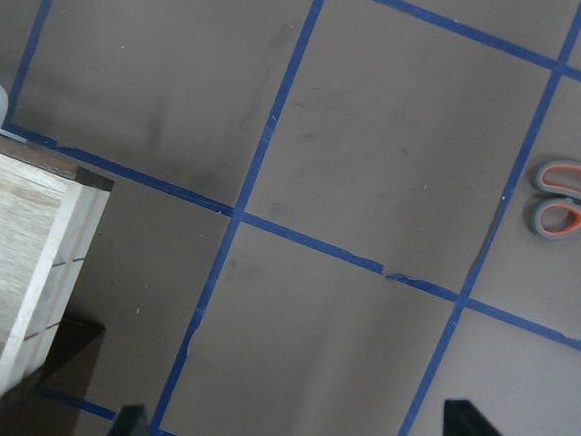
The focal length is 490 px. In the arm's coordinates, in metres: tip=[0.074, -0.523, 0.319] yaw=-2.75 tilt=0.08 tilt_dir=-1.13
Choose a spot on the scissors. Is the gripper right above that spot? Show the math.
Scissors: pixel (559, 216)
Going straight down, the gripper lands at: (272, 286)
Error right in the picture ~ 0.282 m
Error up in the picture ~ 0.064 m
Picture right, in the arm's axes = (cos(yaw), sin(yaw)) = (cos(-2.75), sin(-2.75)) = (-0.924, -0.382)
Picture up, in the arm's axes = (-sin(yaw), cos(yaw)) = (0.382, -0.924)
Move = error right * picture right + error up * picture up = 0.282 * (-0.924, -0.382) + 0.064 * (0.382, -0.924) = (-0.236, -0.167) m
Target = tip + move = (0.074, -0.523) + (-0.236, -0.167) = (-0.162, -0.690) m
Length of the move = sqrt((-0.236)**2 + (-0.167)**2) = 0.289 m
Lined up (within 0.02 m)? 0.289 >= 0.02, so no
